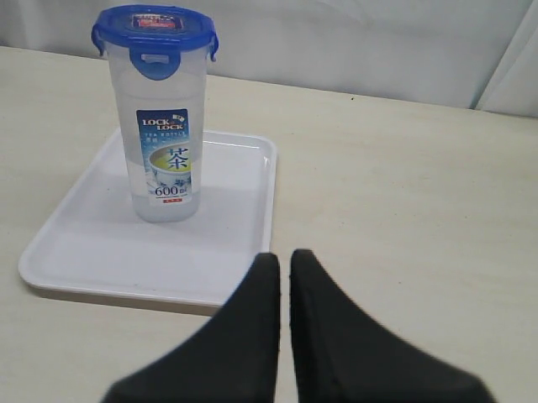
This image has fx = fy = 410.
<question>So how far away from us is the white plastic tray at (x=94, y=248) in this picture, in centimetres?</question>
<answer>35.8 centimetres.</answer>
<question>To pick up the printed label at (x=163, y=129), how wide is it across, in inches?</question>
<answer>1.5 inches.</answer>
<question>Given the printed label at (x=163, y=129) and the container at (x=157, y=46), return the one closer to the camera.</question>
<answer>The container.</answer>
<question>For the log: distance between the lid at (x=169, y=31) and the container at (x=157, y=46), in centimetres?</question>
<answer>1.8 centimetres.</answer>
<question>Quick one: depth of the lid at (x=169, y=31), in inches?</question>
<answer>10.9 inches.</answer>
